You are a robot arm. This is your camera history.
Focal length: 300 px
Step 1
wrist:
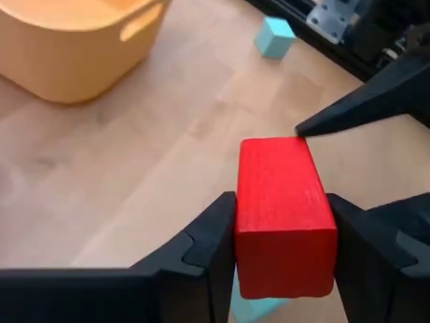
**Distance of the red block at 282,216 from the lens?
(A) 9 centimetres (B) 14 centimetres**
(A)

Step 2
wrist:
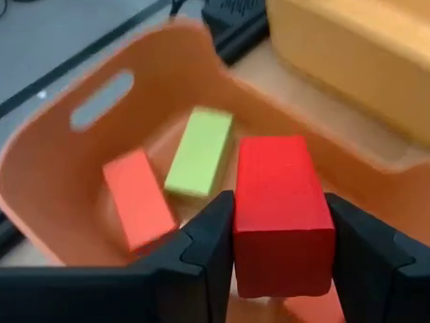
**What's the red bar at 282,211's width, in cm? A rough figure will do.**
3 centimetres

